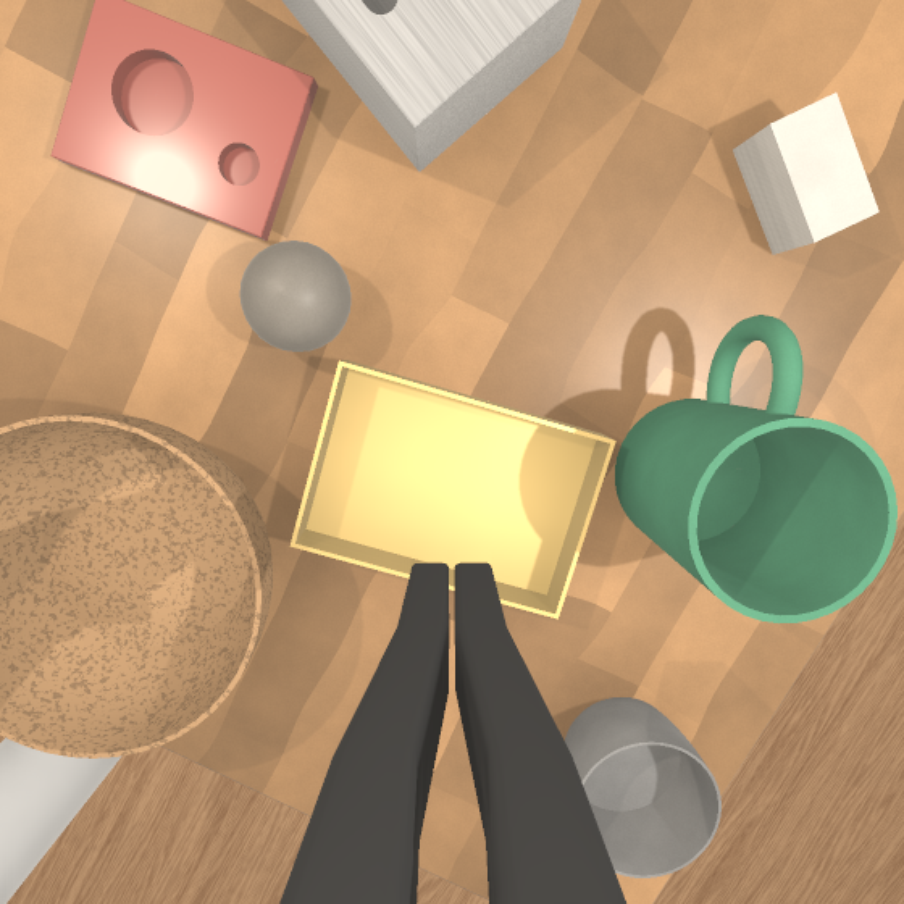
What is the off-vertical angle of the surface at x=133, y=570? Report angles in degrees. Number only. 90
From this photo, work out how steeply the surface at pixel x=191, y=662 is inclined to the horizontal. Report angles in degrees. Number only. 59
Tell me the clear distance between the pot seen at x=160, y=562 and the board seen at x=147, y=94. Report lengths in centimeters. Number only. 9.3
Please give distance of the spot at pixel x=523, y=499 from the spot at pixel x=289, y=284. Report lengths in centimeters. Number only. 14.7
